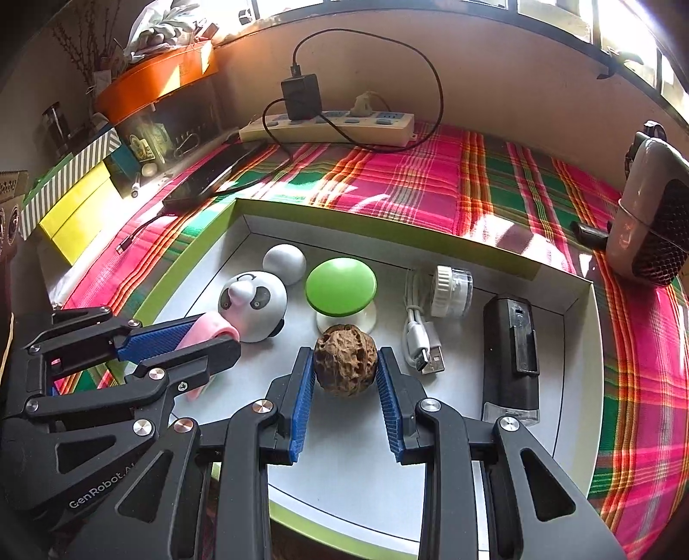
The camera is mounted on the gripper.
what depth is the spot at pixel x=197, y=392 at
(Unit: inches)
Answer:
Roughly 5 inches from the viewpoint.
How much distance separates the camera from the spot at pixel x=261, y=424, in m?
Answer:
The camera is 0.07 metres from the spot at pixel x=261, y=424.
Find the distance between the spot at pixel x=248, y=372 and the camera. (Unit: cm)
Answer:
It's 13 centimetres away.
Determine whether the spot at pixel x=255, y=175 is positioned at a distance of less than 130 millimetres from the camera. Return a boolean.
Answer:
False
